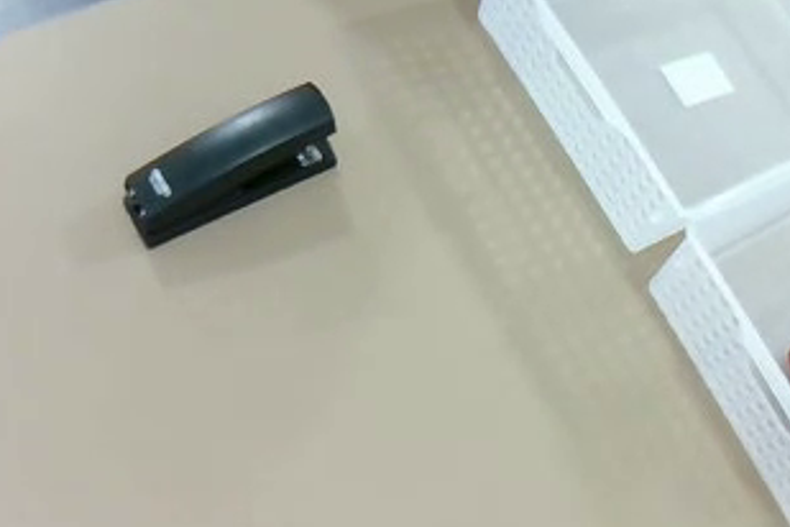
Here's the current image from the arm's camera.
> Nudging the black stapler so it sits nearer the image's vertical centre line means moving it which way, right or left?
right
> If you counted objects on each side of the photo's vertical midline, which side's count, left or right, would include the black stapler?
left
